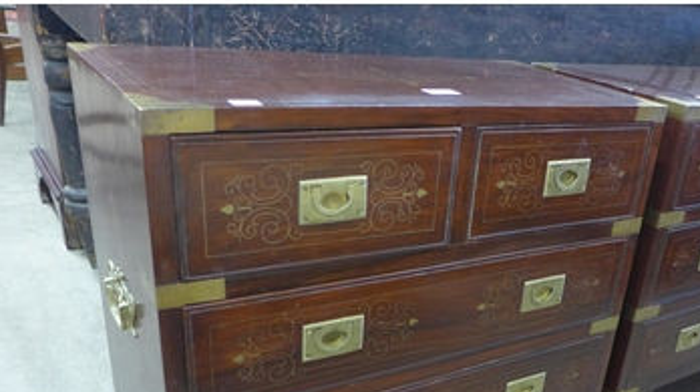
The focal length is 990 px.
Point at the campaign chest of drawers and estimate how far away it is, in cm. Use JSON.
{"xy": [348, 272], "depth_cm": 124.2}
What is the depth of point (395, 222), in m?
1.241
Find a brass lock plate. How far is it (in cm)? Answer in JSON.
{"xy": [332, 200], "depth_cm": 117.4}
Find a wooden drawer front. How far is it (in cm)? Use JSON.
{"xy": [395, 324], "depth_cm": 132.1}
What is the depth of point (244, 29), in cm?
145.7
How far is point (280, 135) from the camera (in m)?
1.106
